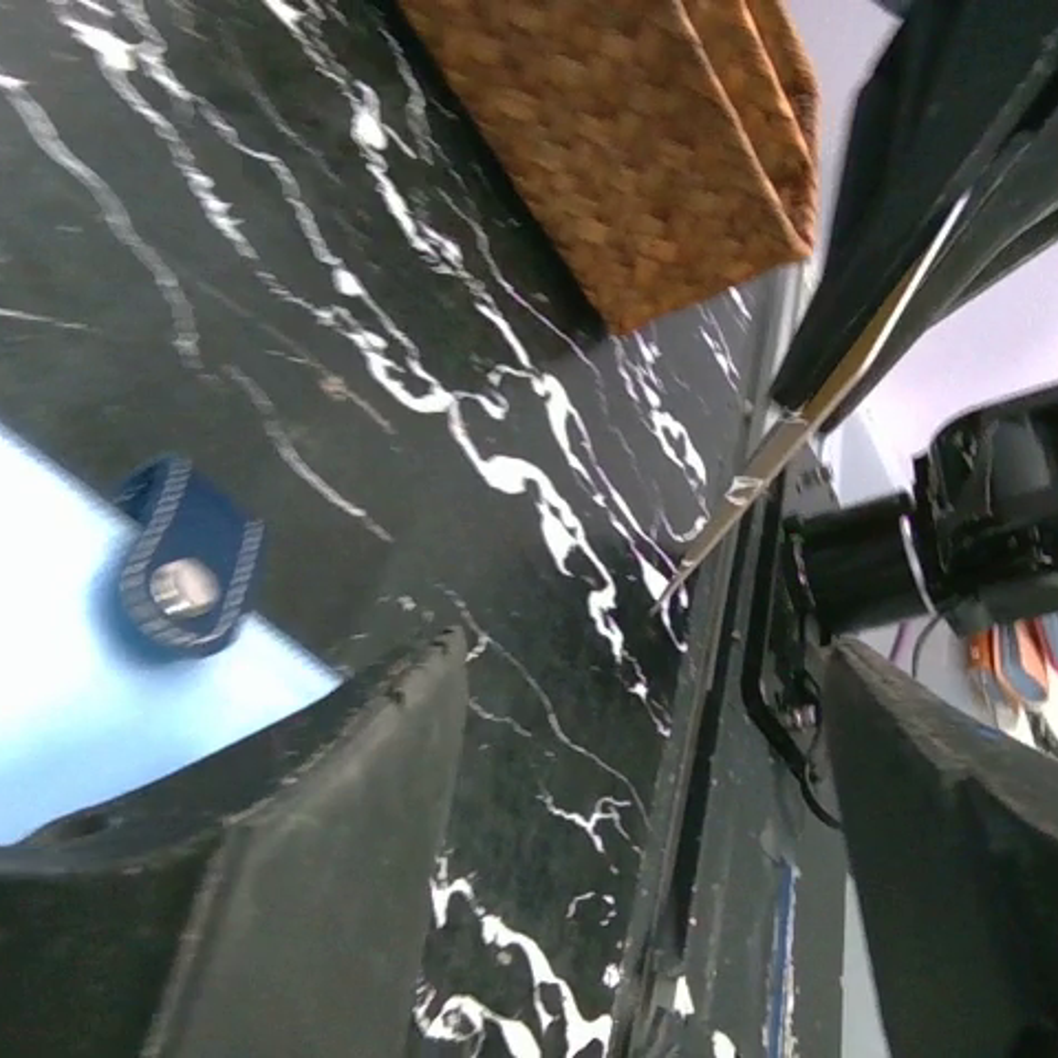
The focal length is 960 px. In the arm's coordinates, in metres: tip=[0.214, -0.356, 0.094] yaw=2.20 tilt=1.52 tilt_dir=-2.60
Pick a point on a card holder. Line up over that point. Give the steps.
Card holder: pixel (7, 649)
Where the gripper would land: (270, 750)
Error right in the picture ~ -0.057 m
Error up in the picture ~ -0.008 m (as if seen from straight overhead; perspective puts the point's pixel above the landing spot)
Picture right, in the arm's axes = (cos(yaw), sin(yaw)) = (cos(2.20), sin(2.20)) = (-0.589, 0.808)
Picture up, in the arm's axes = (-sin(yaw), cos(yaw)) = (-0.808, -0.589)
Move = error right * picture right + error up * picture up = -0.057 * (-0.589, 0.808) + (-0.008) * (-0.808, -0.589) = (0.040, -0.041) m
Target = tip + move = (0.214, -0.356) + (0.040, -0.041) = (0.254, -0.397) m
Length of the move = sqrt(0.040**2 + (-0.041)**2) = 0.057 m
Lined up already (within 0.02 m)? 0.057 >= 0.02, so no
